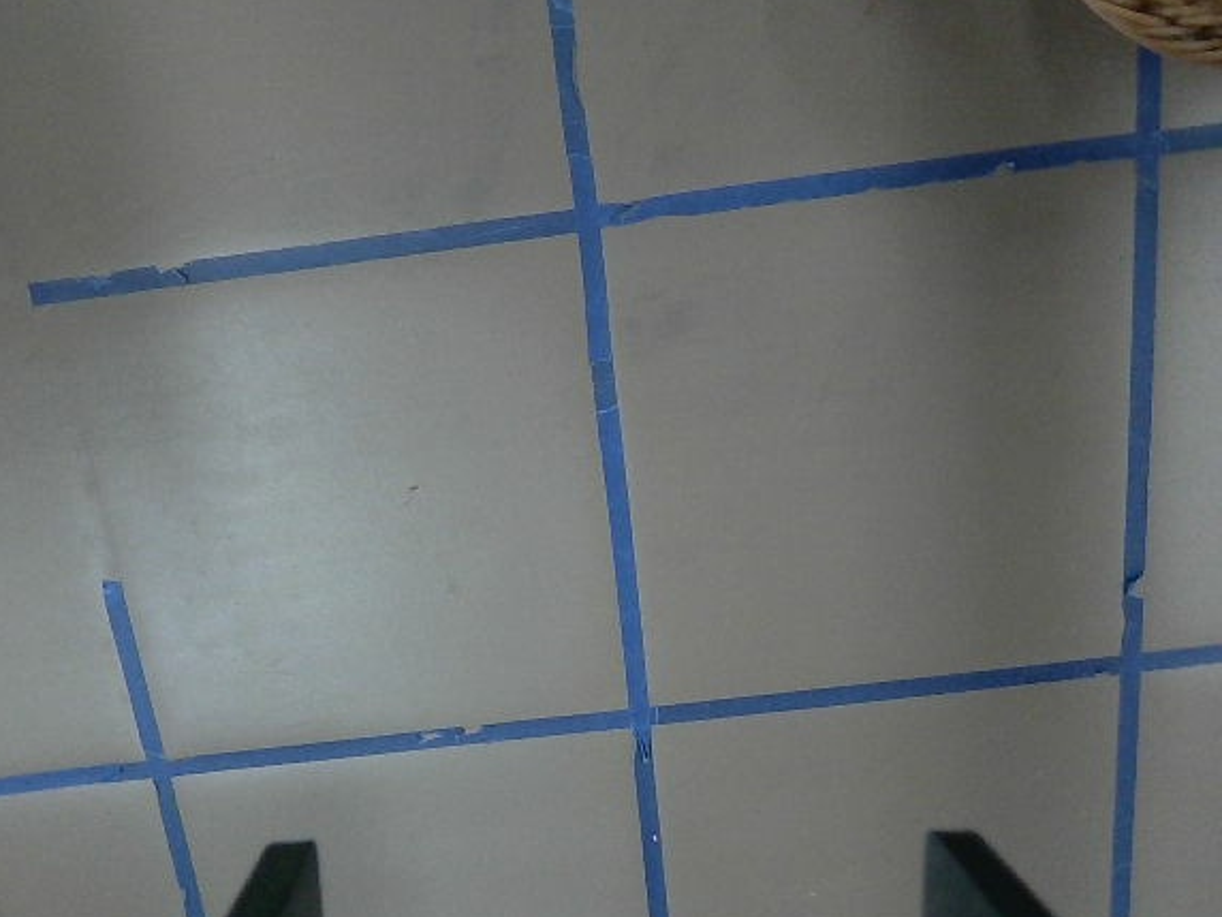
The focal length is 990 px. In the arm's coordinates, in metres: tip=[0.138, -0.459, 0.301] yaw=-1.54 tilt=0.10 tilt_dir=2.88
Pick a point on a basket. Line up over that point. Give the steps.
Basket: pixel (1176, 22)
Where the gripper would land: (587, 493)
Offset right in the image ≈ 0.203 m
Offset up in the image ≈ 0.176 m
Image right, in the arm's axes = (cos(yaw), sin(yaw)) = (cos(-1.54), sin(-1.54)) = (0.031, -1.000)
Image up, in the arm's axes = (-sin(yaw), cos(yaw)) = (1.000, 0.031)
Move = offset right × image right + offset up × image up = 0.203 × (0.031, -1.000) + 0.176 × (1.000, 0.031) = (0.182, -0.198) m
Goal = tip + move = (0.138, -0.459) + (0.182, -0.198) = (0.320, -0.657) m
Length of the move = √(0.182² + (-0.198)²) = 0.269 m
Lined up already (within 0.02 m)? 0.269 ≥ 0.02, so no
